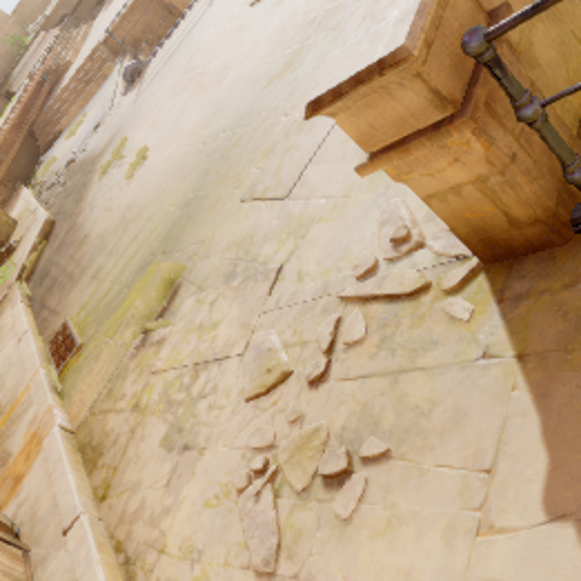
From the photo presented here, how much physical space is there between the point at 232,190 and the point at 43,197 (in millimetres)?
9177

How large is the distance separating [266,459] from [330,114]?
5.88 ft

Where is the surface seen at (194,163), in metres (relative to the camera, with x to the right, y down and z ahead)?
(-1.11, -1.38, 8.04)

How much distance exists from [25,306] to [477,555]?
845cm

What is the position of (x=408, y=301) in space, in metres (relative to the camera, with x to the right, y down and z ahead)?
(0.58, 0.08, 3.80)

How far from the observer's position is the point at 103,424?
563 cm

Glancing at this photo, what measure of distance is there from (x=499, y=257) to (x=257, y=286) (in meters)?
2.03

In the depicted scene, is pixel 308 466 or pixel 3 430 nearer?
pixel 308 466

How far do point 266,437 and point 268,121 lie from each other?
13.0ft

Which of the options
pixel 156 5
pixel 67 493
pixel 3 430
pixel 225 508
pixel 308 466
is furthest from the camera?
pixel 156 5

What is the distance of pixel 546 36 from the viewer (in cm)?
368

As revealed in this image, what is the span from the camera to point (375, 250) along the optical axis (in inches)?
171

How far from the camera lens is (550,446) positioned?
8.82 ft

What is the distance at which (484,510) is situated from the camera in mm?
2700

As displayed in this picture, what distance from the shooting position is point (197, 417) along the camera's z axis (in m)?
4.61

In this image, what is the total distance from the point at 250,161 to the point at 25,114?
15190 mm

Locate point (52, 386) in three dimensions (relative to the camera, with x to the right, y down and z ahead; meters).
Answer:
(-2.41, 0.97, 6.85)

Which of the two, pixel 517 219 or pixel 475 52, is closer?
pixel 475 52

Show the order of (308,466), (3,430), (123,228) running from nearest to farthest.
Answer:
1. (308,466)
2. (3,430)
3. (123,228)

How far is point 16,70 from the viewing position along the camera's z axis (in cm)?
2342

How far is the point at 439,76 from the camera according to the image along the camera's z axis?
2.82 m

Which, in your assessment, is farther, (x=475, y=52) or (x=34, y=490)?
(x=34, y=490)

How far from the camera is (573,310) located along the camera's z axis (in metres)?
3.02
